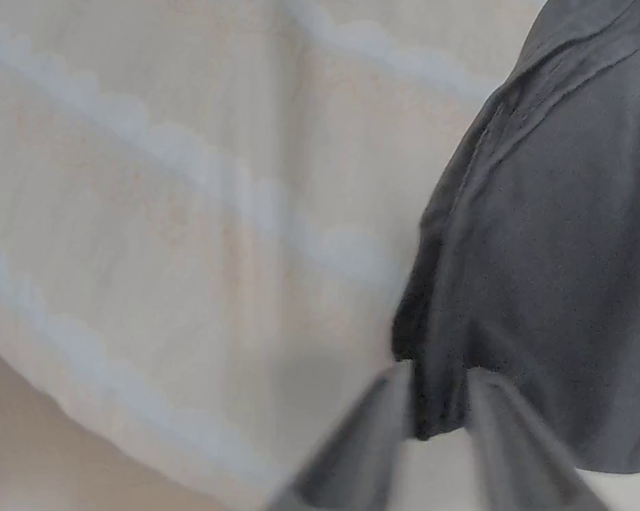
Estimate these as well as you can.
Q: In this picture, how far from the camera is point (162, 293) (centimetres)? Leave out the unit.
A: 11.7
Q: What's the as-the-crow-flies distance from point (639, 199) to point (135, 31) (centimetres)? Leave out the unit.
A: 21.5
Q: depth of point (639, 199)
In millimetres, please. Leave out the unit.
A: 96
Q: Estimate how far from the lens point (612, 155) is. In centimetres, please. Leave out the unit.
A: 10.1
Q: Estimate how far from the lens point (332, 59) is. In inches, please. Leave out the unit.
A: 4.7
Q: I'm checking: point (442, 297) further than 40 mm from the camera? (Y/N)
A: Y
